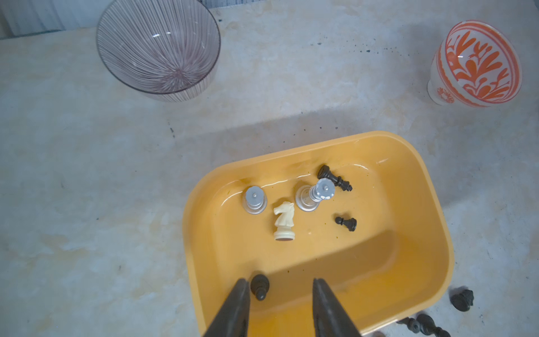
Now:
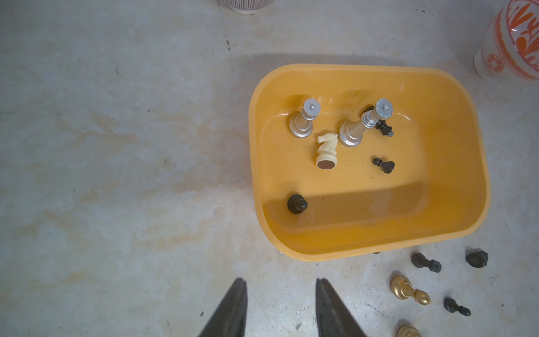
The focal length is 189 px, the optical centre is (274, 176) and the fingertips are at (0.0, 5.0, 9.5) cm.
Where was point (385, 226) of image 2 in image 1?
[356, 290]
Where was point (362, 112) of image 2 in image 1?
[317, 171]
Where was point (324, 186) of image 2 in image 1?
[287, 258]
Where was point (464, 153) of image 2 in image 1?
[422, 206]
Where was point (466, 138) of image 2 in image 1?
[421, 191]
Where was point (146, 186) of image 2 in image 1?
[102, 299]
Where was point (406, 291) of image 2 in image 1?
out of view
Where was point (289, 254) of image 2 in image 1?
out of view
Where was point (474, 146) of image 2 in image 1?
[430, 200]
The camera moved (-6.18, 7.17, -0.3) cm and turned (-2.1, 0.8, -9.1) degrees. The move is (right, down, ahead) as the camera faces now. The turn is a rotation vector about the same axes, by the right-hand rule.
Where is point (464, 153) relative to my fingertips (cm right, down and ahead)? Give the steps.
Match in image 1: (422, 206)
Lens distortion: small
Corrected for the turn = (422, 206) rotated by (2.1, -0.8, 9.1) degrees = (411, 221)
Parallax in y = 221 - 153 = 68 px
Pixels from centre = 221 - 176 = 45 px
Depth = (focal length * move down - pixels from centre * move ahead) / parallax = (189 * 7.17 - 45 * (-0.3)) / 68 = (1355.13 - (-13.5)) / 68 = 1368.63 / 68 = 20.1 cm
Right of the camera = (x - centre x) * depth / focal length = (464 - 274) * 20.1 / 189 = 20.2 cm
Down from the camera = (y - centre y) * depth / focal length = (153 - 176) * 20.1 / 189 = -2.4 cm
From the fingertips = (right, down, depth) - fingertips = (20.2, -2.4, 20.1) - (0.0, 5.0, 9.5) = (20.2, -7.4, 10.6) cm
Between the fingers? no
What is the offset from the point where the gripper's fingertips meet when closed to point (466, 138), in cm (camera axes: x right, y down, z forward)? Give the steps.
Match in image 1: (421, 191)
Lens distortion: small
Corrected for the turn = (421, 191) rotated by (2.1, -0.8, 9.1) degrees = (413, 206)
Parallax in y = 206 - 138 = 68 px
Pixels from centre = 206 - 176 = 30 px
Depth = (focal length * move down - pixels from centre * move ahead) / parallax = (189 * 7.17 - 30 * (-0.3)) / 68 = (1355.13 - (-9)) / 68 = 1364.13 / 68 = 20.1 cm
Right of the camera ≈ 20.5 cm
Down from the camera ≈ -3.9 cm
From the fingertips = (right, down, depth) - fingertips = (20.5, -3.9, 20.1) - (0.0, 5.0, 9.5) = (20.5, -8.9, 10.6) cm
Between the fingers? no
